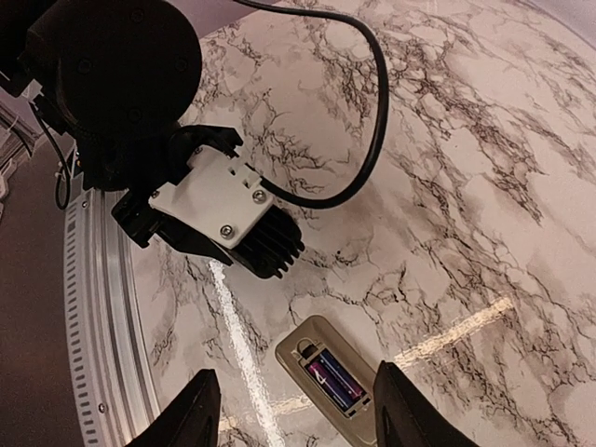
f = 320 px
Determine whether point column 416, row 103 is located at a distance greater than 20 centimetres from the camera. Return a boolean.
True
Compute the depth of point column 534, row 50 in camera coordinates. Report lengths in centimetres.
30 centimetres.
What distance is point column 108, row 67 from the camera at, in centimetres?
The depth is 9 centimetres.
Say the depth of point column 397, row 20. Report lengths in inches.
15 inches.
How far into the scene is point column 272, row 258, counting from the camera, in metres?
Roughly 0.16 metres from the viewpoint.
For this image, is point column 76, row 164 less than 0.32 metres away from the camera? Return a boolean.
False
